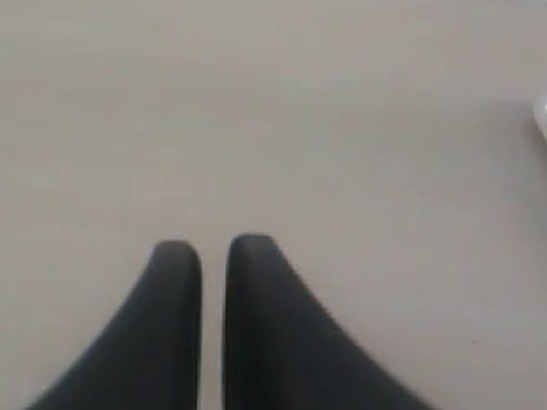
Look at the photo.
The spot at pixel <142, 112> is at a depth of 0.49 m.
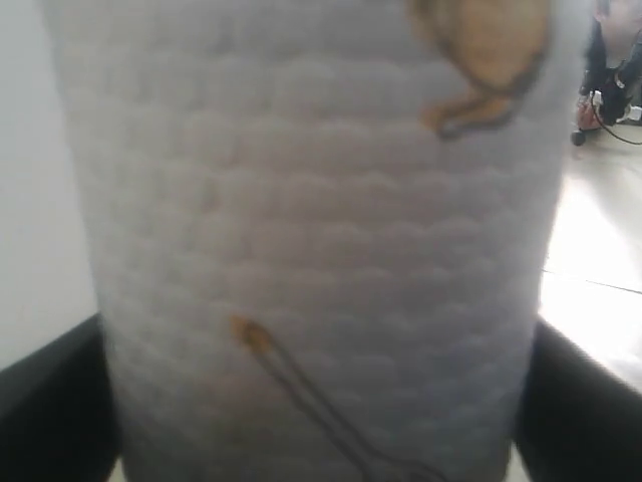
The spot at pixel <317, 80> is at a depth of 0.05 m.
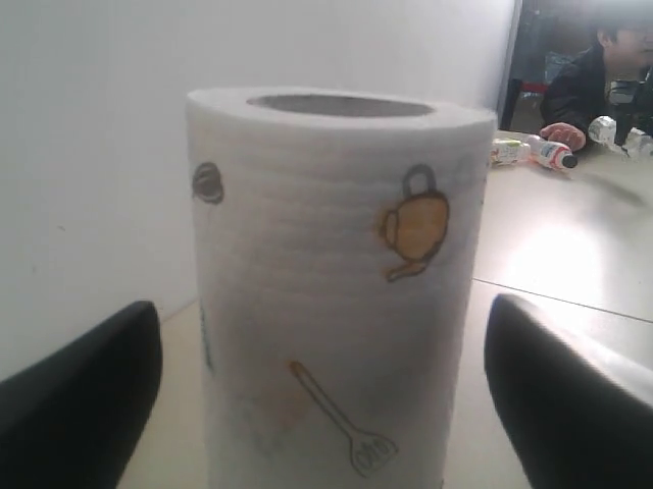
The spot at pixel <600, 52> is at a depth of 1.69 m.
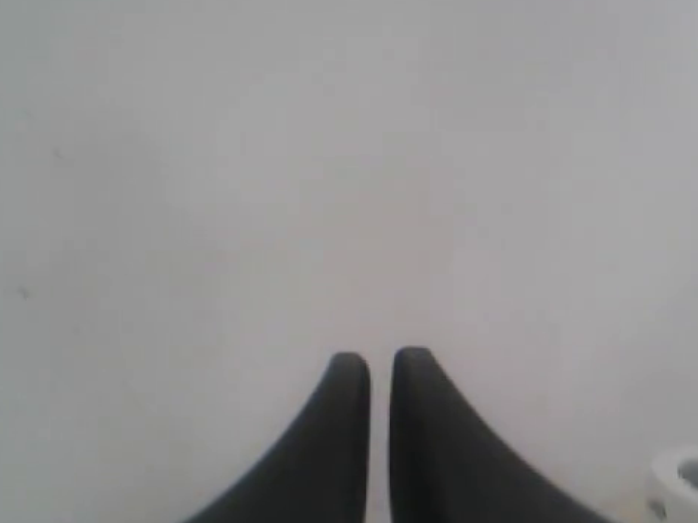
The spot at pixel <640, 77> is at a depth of 0.66 m.
